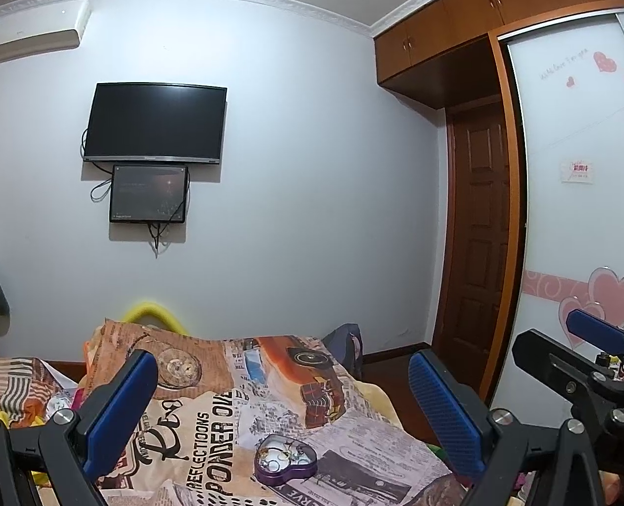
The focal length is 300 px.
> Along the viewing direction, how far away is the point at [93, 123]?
1.113 meters.
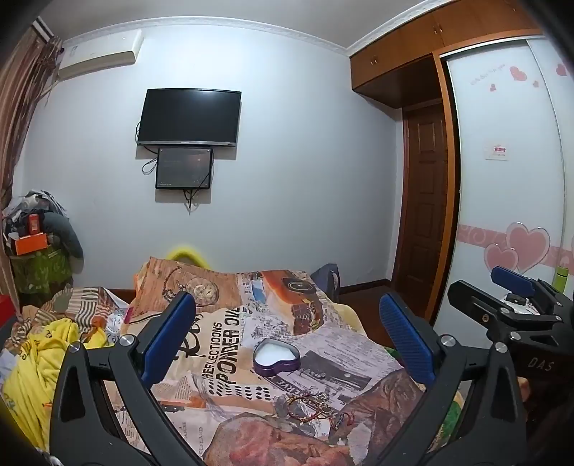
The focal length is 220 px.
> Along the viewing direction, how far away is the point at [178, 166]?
1.305 meters.
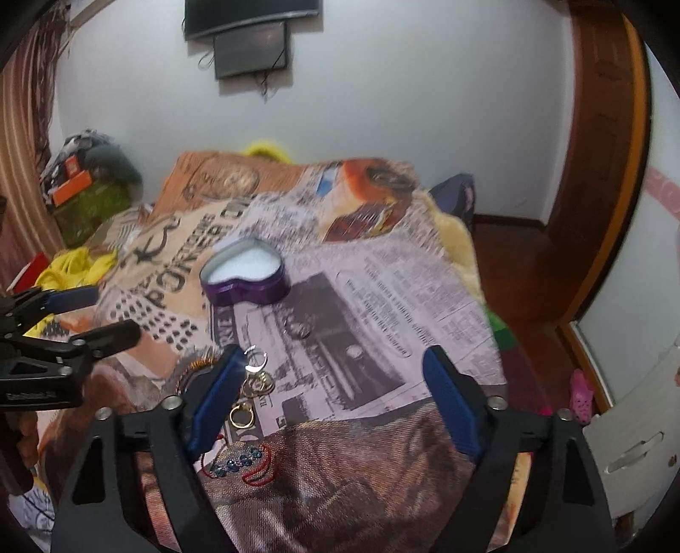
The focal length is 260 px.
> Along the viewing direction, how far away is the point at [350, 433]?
0.154 meters.
